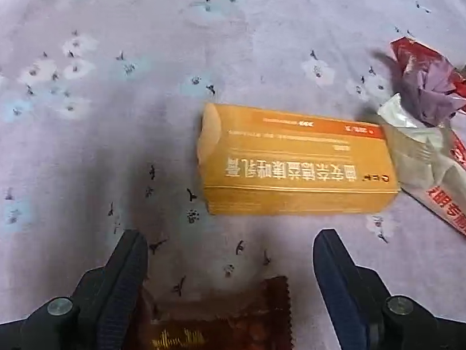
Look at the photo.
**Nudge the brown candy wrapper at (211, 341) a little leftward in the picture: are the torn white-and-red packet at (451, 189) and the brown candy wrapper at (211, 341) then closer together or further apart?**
further apart

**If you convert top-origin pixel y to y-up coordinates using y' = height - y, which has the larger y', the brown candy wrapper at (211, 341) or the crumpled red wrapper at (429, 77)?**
the crumpled red wrapper

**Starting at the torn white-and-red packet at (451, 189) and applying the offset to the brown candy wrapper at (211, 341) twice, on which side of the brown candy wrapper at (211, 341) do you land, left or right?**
left

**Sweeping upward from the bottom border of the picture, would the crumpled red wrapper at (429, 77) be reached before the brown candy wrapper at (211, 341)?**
no

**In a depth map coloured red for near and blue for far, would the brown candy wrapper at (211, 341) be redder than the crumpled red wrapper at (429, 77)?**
yes

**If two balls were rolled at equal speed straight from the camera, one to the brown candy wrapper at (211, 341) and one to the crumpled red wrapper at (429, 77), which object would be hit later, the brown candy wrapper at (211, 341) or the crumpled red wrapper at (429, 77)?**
the crumpled red wrapper

